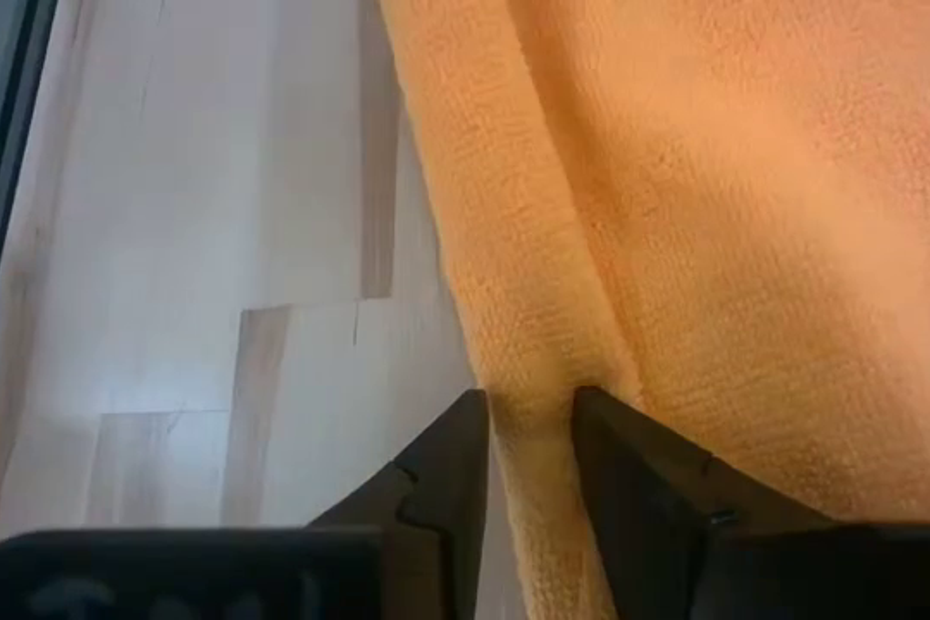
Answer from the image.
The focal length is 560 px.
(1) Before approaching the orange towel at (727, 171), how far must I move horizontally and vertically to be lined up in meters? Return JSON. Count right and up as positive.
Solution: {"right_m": 0.038, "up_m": 0.043}
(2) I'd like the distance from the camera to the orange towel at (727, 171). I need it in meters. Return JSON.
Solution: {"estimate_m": 0.107}
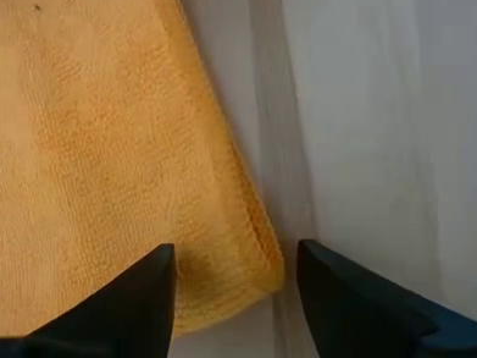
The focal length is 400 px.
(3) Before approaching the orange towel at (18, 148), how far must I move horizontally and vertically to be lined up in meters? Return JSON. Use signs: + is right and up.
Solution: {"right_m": -0.076, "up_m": 0.021}
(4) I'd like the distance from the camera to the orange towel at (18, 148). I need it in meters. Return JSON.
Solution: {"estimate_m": 0.146}
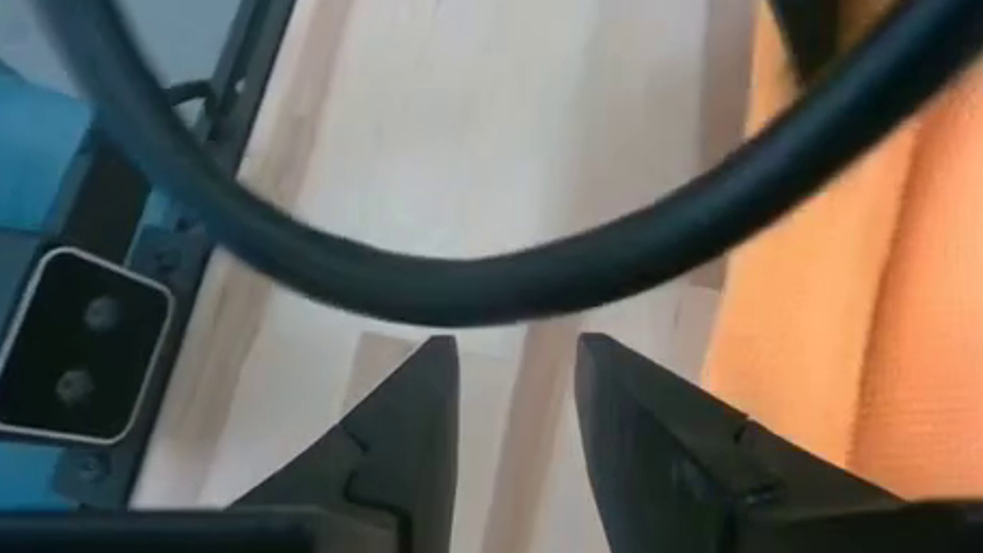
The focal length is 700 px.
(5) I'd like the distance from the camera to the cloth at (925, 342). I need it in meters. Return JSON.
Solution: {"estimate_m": 0.140}
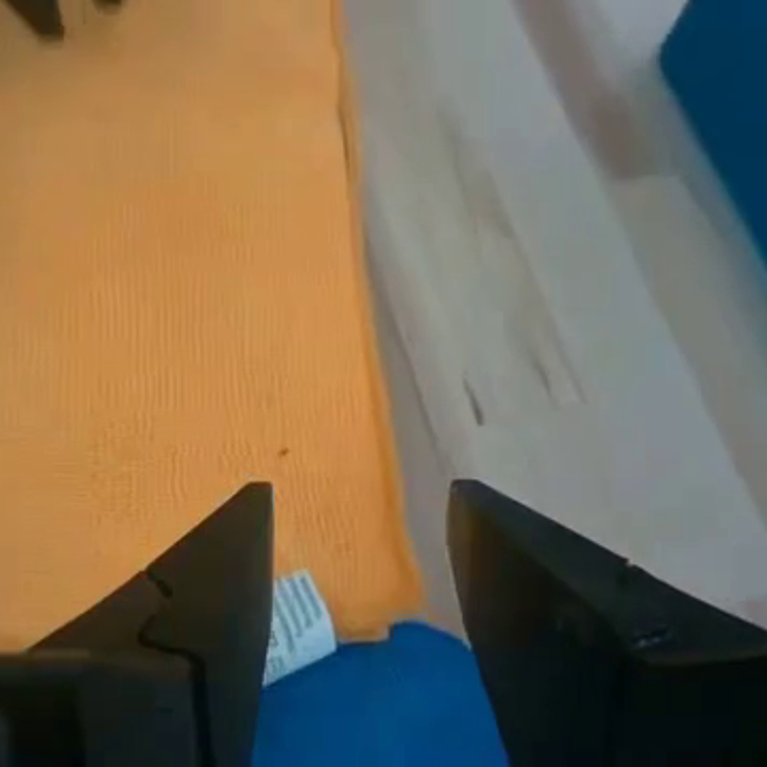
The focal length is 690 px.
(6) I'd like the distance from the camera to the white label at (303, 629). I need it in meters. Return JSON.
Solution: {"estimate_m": 0.163}
